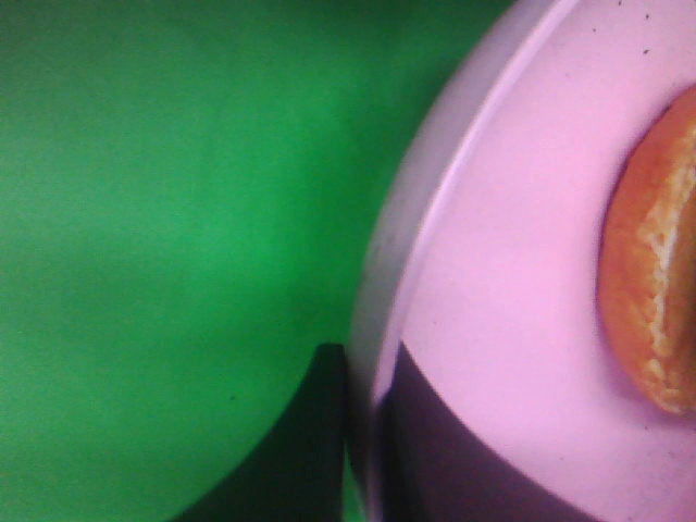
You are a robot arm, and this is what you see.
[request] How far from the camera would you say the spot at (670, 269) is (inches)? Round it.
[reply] The depth of the spot at (670, 269) is 5in.
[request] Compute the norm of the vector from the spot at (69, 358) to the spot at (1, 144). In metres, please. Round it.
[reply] The distance separating the spot at (69, 358) and the spot at (1, 144) is roughly 0.07m.
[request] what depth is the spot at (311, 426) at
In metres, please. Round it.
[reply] Measured from the camera, the spot at (311, 426) is 0.08m away.
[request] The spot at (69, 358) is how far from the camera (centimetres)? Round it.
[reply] The spot at (69, 358) appears at a camera distance of 18cm.
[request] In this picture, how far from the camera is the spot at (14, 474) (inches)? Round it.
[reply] The depth of the spot at (14, 474) is 7in.
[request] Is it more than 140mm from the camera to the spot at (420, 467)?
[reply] no
